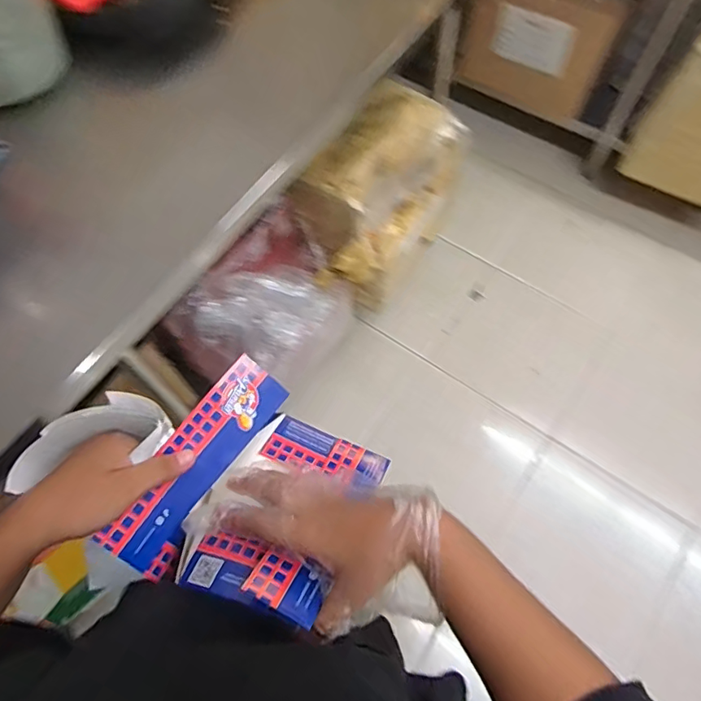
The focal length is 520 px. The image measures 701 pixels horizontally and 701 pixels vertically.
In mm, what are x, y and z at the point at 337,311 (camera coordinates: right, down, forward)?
(-31, -95, 1275)

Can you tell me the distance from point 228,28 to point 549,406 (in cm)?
113.1

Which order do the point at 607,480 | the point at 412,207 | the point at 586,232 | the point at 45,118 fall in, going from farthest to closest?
the point at 586,232 → the point at 607,480 → the point at 412,207 → the point at 45,118

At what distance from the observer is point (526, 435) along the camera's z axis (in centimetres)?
136.8

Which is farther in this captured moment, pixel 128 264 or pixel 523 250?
pixel 523 250

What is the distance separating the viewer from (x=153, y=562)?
385 millimetres

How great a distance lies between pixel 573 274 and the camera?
5.696 feet

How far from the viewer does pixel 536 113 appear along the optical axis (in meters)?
1.594

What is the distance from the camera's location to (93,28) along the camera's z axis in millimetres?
868

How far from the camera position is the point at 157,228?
101.1 centimetres

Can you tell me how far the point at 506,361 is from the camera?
4.714ft

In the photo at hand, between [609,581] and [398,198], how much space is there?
1035 millimetres

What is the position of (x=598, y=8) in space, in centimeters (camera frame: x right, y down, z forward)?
(65.5, -90.1, 137.3)

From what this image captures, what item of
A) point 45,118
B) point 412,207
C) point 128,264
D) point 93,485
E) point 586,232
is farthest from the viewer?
point 586,232

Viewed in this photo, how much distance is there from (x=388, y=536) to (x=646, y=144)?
151.2 centimetres

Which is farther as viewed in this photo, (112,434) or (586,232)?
(586,232)

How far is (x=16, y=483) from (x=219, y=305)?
65.0 cm

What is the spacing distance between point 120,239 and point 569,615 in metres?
1.307

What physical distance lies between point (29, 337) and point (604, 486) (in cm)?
132.6

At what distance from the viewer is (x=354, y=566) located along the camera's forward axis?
0.345m

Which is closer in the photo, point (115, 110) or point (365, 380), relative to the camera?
point (115, 110)

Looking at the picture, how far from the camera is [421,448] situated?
1.408 m

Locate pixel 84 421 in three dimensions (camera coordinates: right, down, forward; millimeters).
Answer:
(-186, 50, 364)
